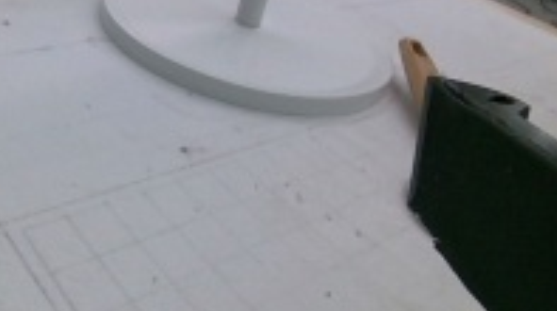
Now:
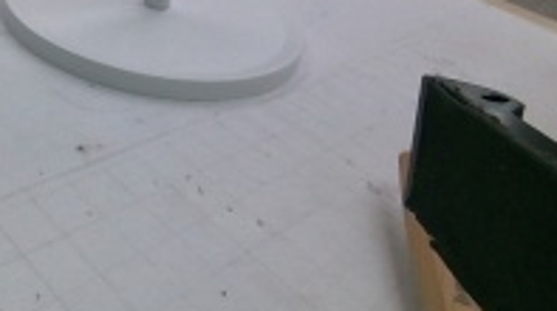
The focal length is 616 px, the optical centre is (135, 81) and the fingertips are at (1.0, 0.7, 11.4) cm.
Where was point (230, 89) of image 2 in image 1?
[322, 106]
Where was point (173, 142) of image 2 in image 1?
[271, 151]
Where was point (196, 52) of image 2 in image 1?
[289, 69]
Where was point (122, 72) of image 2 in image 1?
[220, 82]
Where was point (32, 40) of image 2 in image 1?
[133, 48]
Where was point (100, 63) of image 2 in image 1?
[199, 72]
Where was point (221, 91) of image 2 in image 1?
[314, 108]
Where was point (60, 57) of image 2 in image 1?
[161, 65]
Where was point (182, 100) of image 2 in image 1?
[277, 113]
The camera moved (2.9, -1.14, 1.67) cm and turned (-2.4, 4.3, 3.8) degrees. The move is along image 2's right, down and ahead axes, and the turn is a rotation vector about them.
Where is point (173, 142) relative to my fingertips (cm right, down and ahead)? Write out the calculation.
Same point in image 1: (271, 151)
Lens distortion: small
Corrected for the turn = (271, 151) rotated by (2.4, -4.3, -3.8) degrees = (226, 117)
Shift in x = 226 - 173 = 53 px
Pixels from centre = 226 - 135 = 91 px
Depth = (focal length × move right - pixels from centre × move ahead) / shift = (616 × 2.9 - 91 × 1.67) / 53 = (1786.4 - 151.97) / 53 = 1634.43 / 53 = 30.8 cm
Right of the camera = (x - centre x) × depth / focal length = (173 - 135) × 30.8 / 616 = 1.9 cm
Down from the camera = (y - centre y) × depth / focal length = (142 - 81) × 30.8 / 616 = 3.0 cm
Offset = (right, down, depth) - fingertips = (1.9, 3.0, 30.8) - (1.0, 0.7, 11.4) = (0.9, 2.3, 19.4) cm
Between the fingers? no
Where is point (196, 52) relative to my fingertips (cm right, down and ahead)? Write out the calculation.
Same point in image 1: (289, 69)
Lens distortion: small
Corrected for the turn = (289, 69) rotated by (2.4, -4.3, -3.8) degrees = (239, 35)
Shift in x = 239 - 196 = 43 px
Pixels from centre = 239 - 135 = 104 px
Depth = (focal length × move right - pixels from centre × move ahead) / shift = (616 × 2.9 - 104 × 1.67) / 43 = (1786.4 - 173.68) / 43 = 1612.72 / 43 = 37.5 cm
Right of the camera = (x - centre x) × depth / focal length = (196 - 135) × 37.5 / 616 = 3.7 cm
Down from the camera = (y - centre y) × depth / focal length = (52 - 81) × 37.5 / 616 = -1.8 cm
Offset = (right, down, depth) - fingertips = (3.7, -1.8, 37.5) - (1.0, 0.7, 11.4) = (2.7, -2.5, 26.1) cm
Between the fingers? no
